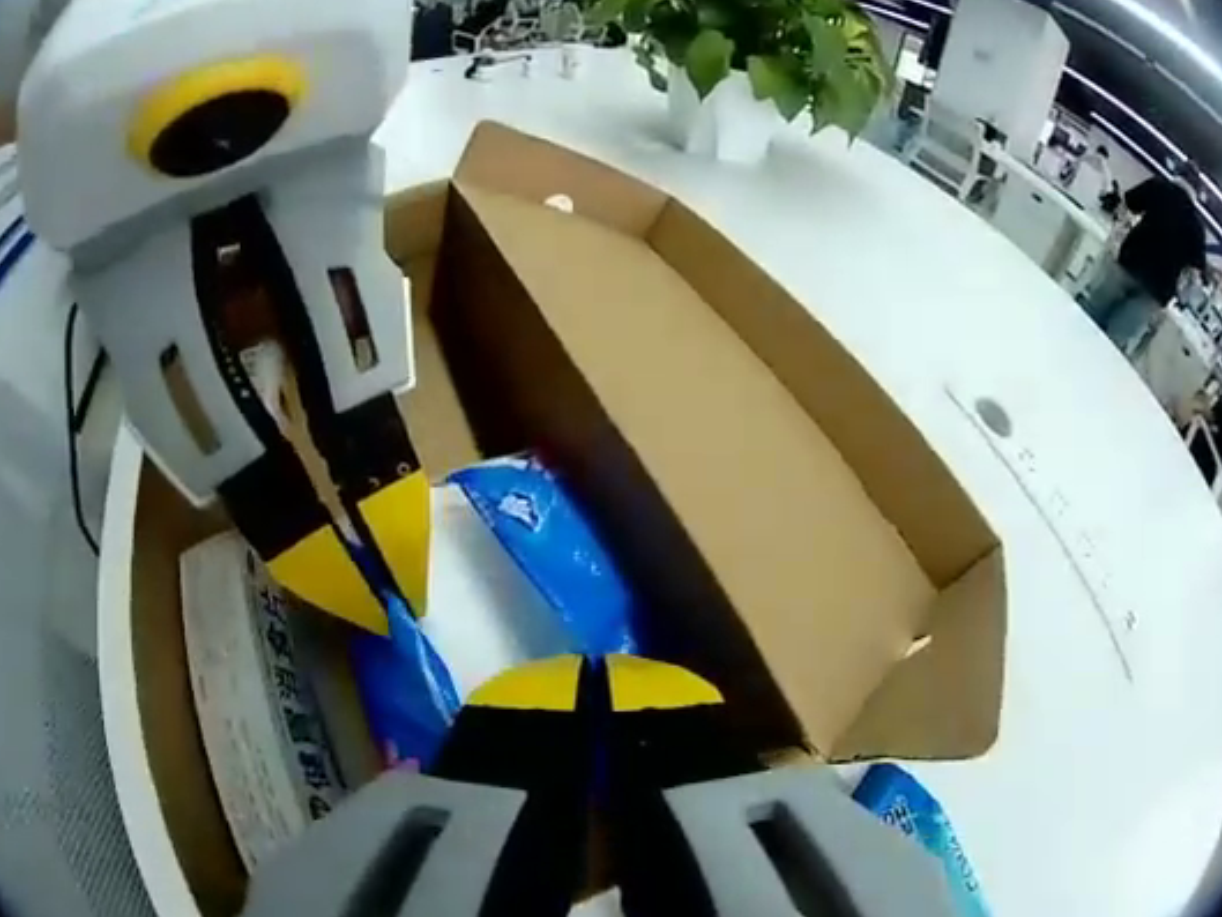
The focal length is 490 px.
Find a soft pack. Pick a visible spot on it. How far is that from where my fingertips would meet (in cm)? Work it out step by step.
Where the fingertips would meet: at (633, 640), depth ~ 12.8 cm
Soft pack: at (523, 567), depth ~ 14.1 cm
Ahead = object depth - fingertip depth = 14.1 - 12.8 = 1.3 cm
Right of the fingertips ~ -3.2 cm
Down from the fingertips ~ -1.8 cm
Distance = sqrt(ahead**2 + right**2 + down**2) = sqrt(1.3**2 + (-3.2)**2 + (-1.8)**2) = 3.9 cm
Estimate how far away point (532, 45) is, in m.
4.25
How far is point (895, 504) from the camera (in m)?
0.20
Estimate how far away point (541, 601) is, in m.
0.14
